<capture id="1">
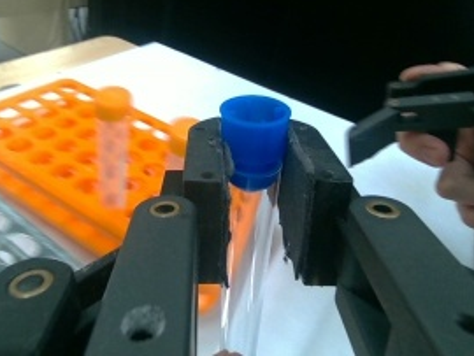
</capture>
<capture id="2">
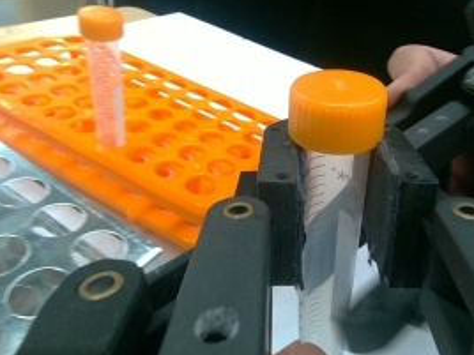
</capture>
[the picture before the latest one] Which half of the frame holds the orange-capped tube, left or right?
left
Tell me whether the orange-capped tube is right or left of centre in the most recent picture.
left
